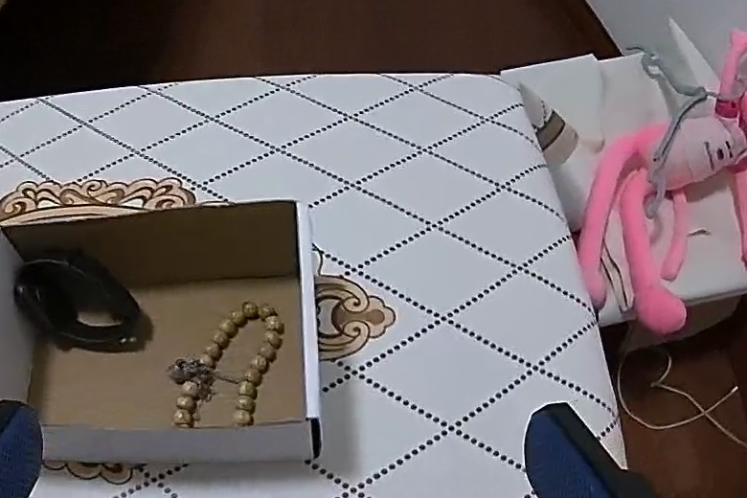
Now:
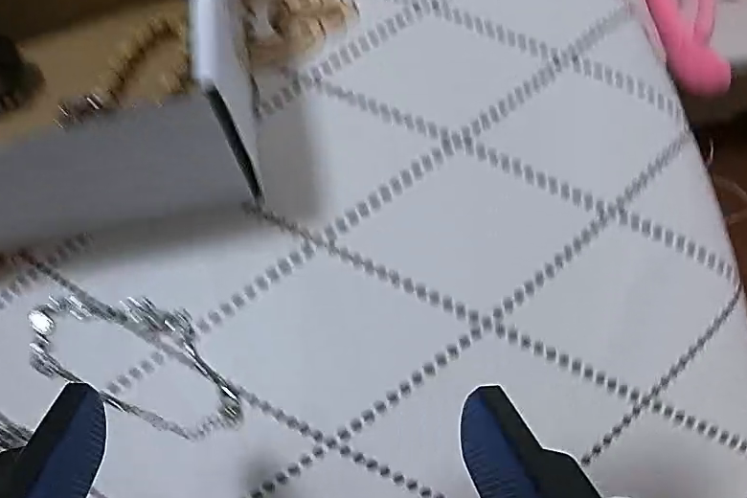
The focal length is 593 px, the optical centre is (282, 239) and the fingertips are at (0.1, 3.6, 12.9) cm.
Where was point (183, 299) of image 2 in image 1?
out of view
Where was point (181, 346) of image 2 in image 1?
out of view
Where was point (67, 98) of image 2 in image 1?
[181, 360]
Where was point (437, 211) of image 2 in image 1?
[432, 476]
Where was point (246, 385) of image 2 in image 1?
out of view
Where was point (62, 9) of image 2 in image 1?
[173, 273]
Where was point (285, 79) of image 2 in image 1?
[341, 371]
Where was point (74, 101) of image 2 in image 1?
[186, 365]
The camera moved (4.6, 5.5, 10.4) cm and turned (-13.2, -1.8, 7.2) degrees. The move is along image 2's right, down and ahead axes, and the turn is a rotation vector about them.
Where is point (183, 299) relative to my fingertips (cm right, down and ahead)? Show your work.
Match in image 1: out of view, so can't triangulate
Estimated depth ≈ 20.2 cm
Right of the camera = (x - centre x) × depth / focal length = (183 - 282) × 20.2 / 593 = -3.4 cm
Down from the camera = (y - centre y) × depth / focal length = (299 - 239) × 20.2 / 593 = 2.0 cm
Offset = (right, down, depth) - fingertips = (-3.4, 2.0, 20.2) - (0.1, 3.6, 12.9) = (-3.5, -1.6, 7.3) cm
Between the fingers? no
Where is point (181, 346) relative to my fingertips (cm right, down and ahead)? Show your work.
Match in image 1: out of view, so can't triangulate
Estimated depth ≈ 19.6 cm
Right of the camera = (x - centre x) × depth / focal length = (181 - 282) × 19.6 / 593 = -3.3 cm
Down from the camera = (y - centre y) × depth / focal length = (346 - 239) × 19.6 / 593 = 3.5 cm
Offset = (right, down, depth) - fingertips = (-3.3, 3.5, 19.6) - (0.1, 3.6, 12.9) = (-3.4, -0.1, 6.7) cm
Between the fingers? no
